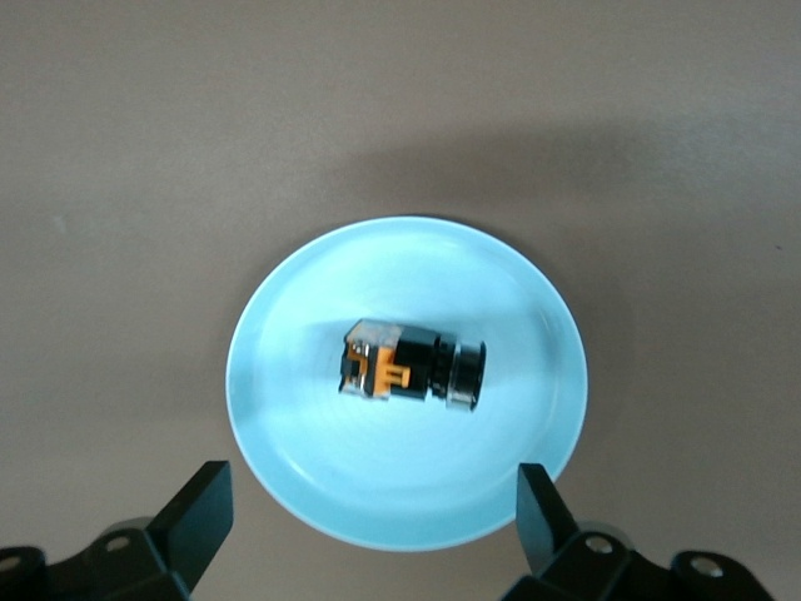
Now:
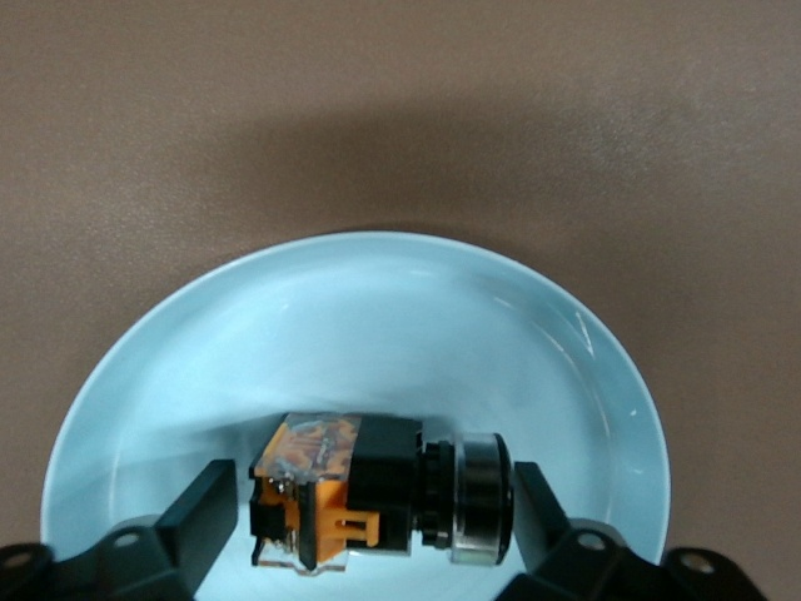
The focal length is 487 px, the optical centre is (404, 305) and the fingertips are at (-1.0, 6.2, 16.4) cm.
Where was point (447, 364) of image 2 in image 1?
[459, 301]
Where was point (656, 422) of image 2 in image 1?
[581, 350]
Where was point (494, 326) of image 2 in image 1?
[490, 280]
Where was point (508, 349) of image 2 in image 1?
[497, 296]
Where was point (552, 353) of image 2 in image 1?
[524, 302]
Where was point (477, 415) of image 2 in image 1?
[474, 333]
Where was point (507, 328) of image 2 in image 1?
[498, 283]
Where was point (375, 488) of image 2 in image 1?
[409, 356]
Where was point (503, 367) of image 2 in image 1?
[493, 306]
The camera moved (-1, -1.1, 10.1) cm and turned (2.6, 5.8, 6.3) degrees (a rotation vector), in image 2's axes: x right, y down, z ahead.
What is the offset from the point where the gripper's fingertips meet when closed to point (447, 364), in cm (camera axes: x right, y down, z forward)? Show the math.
Match in image 1: (459, 301)
Lens distortion: small
With the camera's turn undone = (459, 301) rotated by (-2.6, -5.8, -6.3) degrees = (410, 320)
Shift in y = 320 - 364 = -44 px
Pixels from centre = 320 - 305 = 15 px
Depth = (focal length * move down - pixels from centre * move ahead) / shift = (487 * (-1.1) - 15 * 10.1) / (-44) = (-535.7 - 151.5) / (-44) = -687.2 / (-44) = 15.6 cm
Right of the camera = (x - centre x) * depth / focal length = (447 - 404) * 15.6 / 487 = 1.4 cm
Down from the camera = (y - centre y) * depth / focal length = (364 - 305) * 15.6 / 487 = 1.9 cm
From the fingertips = (right, down, depth) - fingertips = (1.4, 1.9, 15.6) - (-1.0, 6.2, 16.4) = (2.4, -4.3, -0.8) cm
Is that point where the fingertips would close? no
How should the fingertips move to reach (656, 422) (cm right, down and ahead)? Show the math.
Match in image 1: (581, 350)
Lens distortion: small
With the camera's turn undone = (581, 350) rotated by (-2.6, -5.8, -6.3) degrees = (533, 354)
Shift in x = 533 - 656 = -123 px
Pixels from centre = 533 - 404 = 129 px
Depth = (focal length * move right - pixels from centre * move ahead) / shift = (487 * (-1) - 129 * 10.1) / (-123) = (-487 - 1302.9) / (-123) = -1789.9 / (-123) = 14.6 cm
Right of the camera = (x - centre x) * depth / focal length = (656 - 404) * 14.6 / 487 = 7.6 cm
Down from the camera = (y - centre y) * depth / focal length = (422 - 305) * 14.6 / 487 = 3.5 cm
From the fingertips = (right, down, depth) - fingertips = (7.6, 3.5, 14.6) - (-1.0, 6.2, 16.4) = (8.6, -2.7, -1.8) cm
Is that point where the fingertips would close? no
